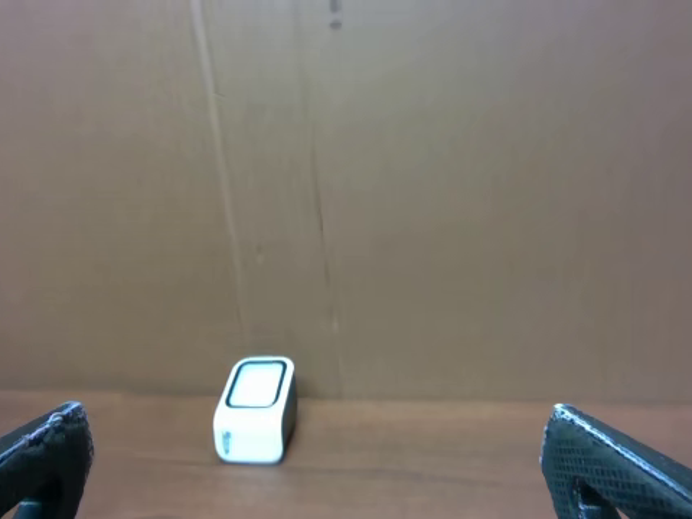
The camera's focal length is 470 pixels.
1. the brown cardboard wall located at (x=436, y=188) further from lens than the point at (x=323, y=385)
Nope
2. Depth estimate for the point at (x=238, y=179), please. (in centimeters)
66.9
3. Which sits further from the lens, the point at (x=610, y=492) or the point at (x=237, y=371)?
point at (x=237, y=371)
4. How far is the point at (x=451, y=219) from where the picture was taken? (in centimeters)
62.2
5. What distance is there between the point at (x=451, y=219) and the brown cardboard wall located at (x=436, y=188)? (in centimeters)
4.7
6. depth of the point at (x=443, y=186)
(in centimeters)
61.2
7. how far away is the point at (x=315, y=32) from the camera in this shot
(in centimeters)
59.6
